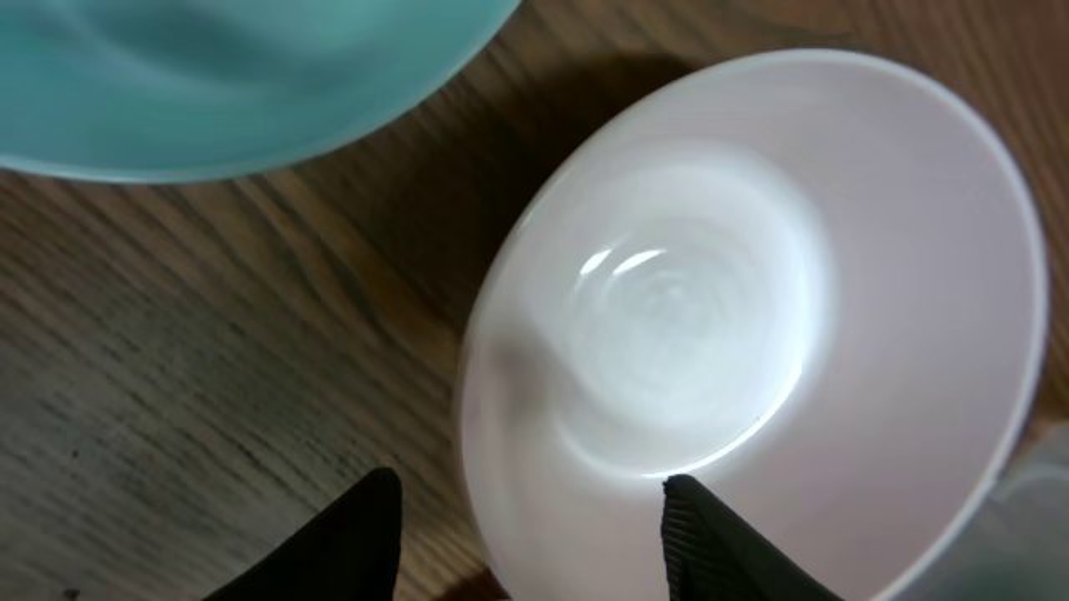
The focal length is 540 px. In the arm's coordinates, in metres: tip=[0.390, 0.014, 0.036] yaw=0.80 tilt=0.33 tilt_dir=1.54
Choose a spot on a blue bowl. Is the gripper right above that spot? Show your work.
Blue bowl: pixel (164, 90)
Going straight down, the gripper lands at: (490, 397)
Offset right in the image ≈ -0.063 m
Offset up in the image ≈ 0.070 m
Image right, in the arm's axes = (cos(yaw), sin(yaw)) = (cos(0.80), sin(0.80)) = (0.697, 0.717)
Image up, in the arm's axes = (-sin(yaw), cos(yaw)) = (-0.717, 0.697)
Move = offset right · image right + offset up · image up = -0.063 · (0.697, 0.717) + 0.070 · (-0.717, 0.697) = (-0.094, 0.004) m
Goal = tip + move = (0.390, 0.014) + (-0.094, 0.004) = (0.296, 0.018) m
Length of the move = √((-0.094)² + 0.004²) = 0.094 m
Lined up (within 0.02 m)? 0.094 ≥ 0.02, so no
